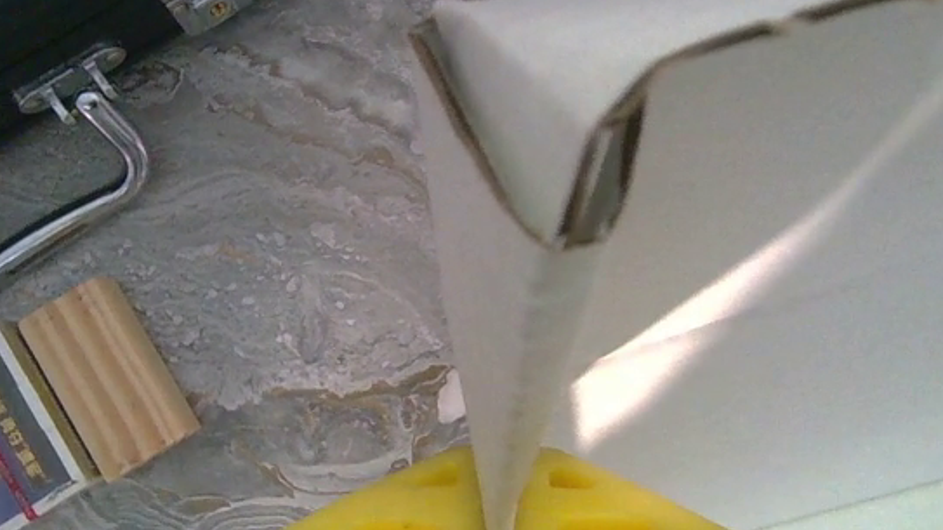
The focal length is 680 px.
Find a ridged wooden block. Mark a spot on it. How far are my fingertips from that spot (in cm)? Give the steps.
Where the fingertips would meet: pixel (499, 488), depth ≈ 9.3 cm
Ridged wooden block: pixel (127, 409), depth ≈ 21.5 cm
Forward = object depth - fingertip depth = 21.5 - 9.3 = 12.2 cm
Right of the fingertips ≈ -11.6 cm
Down from the fingertips ≈ 2.1 cm
Distance = √(forward² + right² + down²) = √(12.2² + (-11.6)² + 2.1²) = 17.0 cm
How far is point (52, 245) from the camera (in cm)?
23.0
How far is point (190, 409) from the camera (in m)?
0.226
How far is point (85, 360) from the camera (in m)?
0.216
